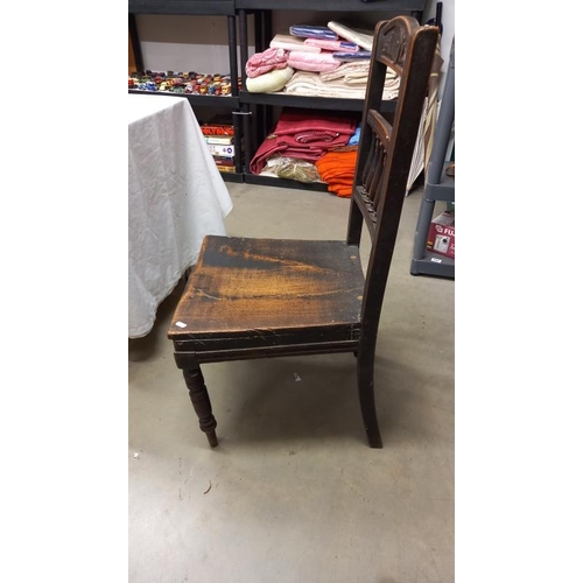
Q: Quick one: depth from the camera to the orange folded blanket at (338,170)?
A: around 2.174 m
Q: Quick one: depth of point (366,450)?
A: around 1.230 m
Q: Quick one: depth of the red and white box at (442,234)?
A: around 1.734 m
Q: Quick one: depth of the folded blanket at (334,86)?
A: around 2.075 m
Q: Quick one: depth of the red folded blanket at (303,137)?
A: around 2.195 m
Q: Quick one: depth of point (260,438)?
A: around 1.248 m
